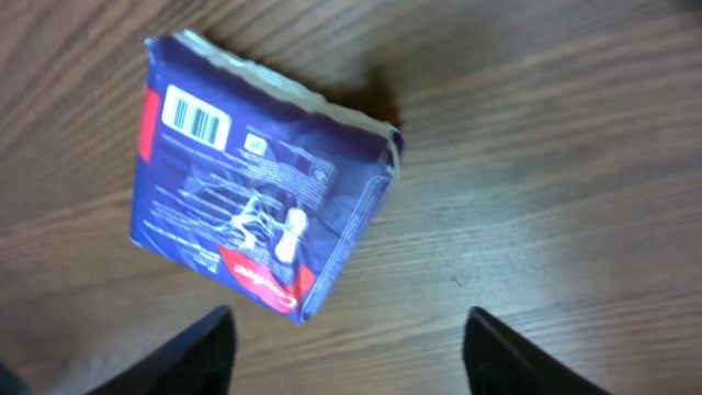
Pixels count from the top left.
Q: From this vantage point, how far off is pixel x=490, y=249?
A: 0.23 m
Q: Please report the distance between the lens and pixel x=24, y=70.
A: 0.23 m
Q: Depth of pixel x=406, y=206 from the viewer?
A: 0.23 m
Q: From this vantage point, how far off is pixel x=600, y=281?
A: 0.22 m
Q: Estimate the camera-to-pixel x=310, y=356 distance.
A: 0.32 m
